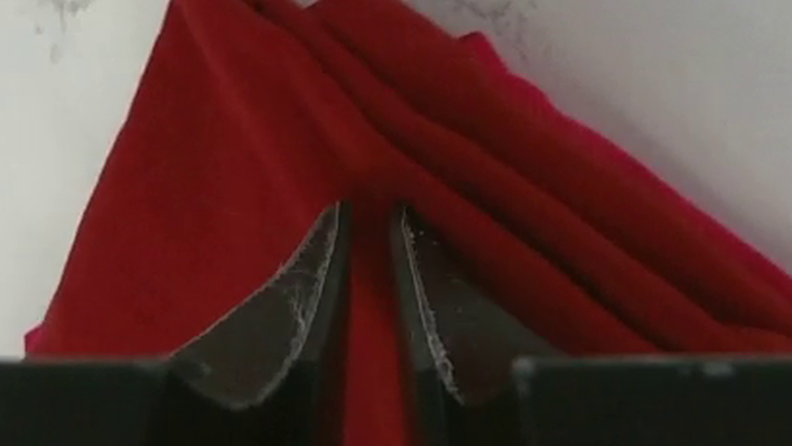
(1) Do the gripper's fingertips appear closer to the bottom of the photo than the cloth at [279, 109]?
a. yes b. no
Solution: a. yes
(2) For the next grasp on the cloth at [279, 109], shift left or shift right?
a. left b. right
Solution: a. left
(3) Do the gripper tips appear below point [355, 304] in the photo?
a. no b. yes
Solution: a. no
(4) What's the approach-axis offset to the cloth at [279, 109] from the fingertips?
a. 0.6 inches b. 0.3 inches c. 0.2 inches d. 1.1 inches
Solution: d. 1.1 inches
